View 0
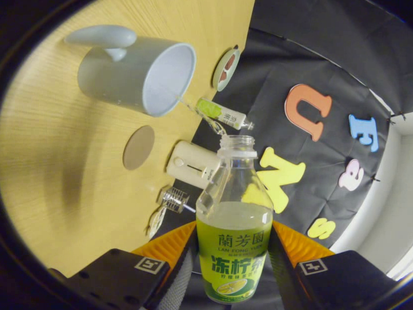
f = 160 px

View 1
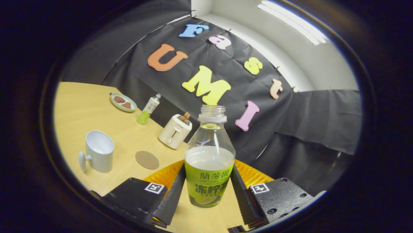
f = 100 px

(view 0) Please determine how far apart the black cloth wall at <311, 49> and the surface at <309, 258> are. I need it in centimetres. Around 112.2 cm.
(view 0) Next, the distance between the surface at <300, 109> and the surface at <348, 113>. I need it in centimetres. The distance is about 38.8 cm.
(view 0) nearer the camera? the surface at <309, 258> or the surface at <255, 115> The surface at <309, 258> sits closer.
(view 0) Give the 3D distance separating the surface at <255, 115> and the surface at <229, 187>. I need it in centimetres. ~71.5 cm
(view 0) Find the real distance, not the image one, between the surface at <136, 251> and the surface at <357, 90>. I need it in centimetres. approx 130.7 cm
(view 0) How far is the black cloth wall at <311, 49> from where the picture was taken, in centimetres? Approximately 60.2 cm.
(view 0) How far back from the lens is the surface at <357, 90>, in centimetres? Roughly 61.9 cm.
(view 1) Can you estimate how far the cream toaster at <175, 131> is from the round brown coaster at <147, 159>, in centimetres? Somewhere around 22.0 cm.
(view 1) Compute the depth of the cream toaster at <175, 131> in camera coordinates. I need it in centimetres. Its depth is about 48.3 cm.
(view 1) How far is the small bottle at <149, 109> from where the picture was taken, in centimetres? The camera is 49.7 cm from the small bottle at <149, 109>.
